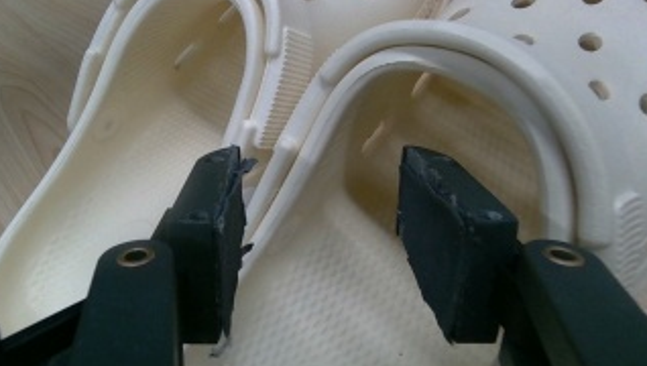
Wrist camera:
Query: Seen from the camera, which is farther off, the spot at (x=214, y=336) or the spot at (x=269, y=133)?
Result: the spot at (x=269, y=133)
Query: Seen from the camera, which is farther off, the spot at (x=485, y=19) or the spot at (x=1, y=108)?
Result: the spot at (x=1, y=108)
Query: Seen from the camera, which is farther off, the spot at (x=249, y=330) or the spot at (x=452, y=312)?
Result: the spot at (x=249, y=330)
